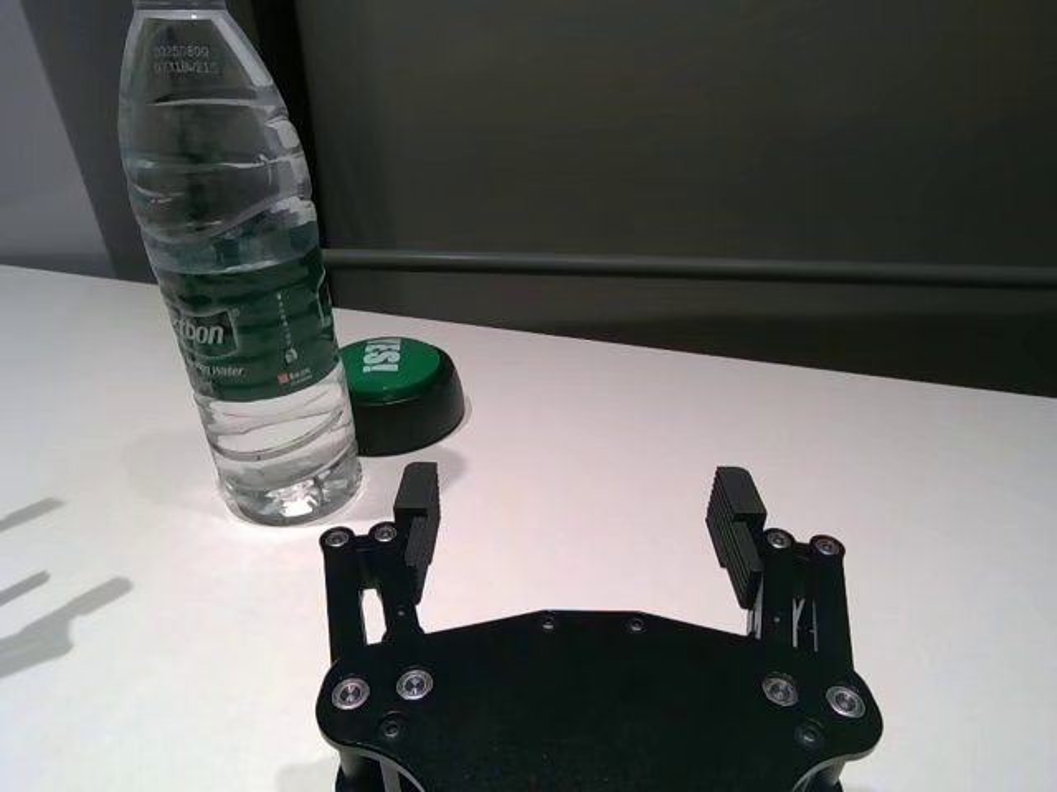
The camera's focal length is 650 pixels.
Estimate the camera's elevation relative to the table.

approx. 19.9cm

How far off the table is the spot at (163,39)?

approx. 19.3cm

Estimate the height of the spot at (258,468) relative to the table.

approx. 3.3cm

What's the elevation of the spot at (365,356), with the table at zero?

approx. 3.8cm

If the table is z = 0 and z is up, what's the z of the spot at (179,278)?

approx. 11.8cm

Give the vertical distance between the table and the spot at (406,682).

approx. 10.7cm

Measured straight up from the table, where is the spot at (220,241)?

approx. 13.1cm

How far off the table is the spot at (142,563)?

approx. 0.0cm

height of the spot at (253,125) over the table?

approx. 16.7cm

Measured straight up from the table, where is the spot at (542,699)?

approx. 10.9cm

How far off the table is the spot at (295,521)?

approx. 0.0cm

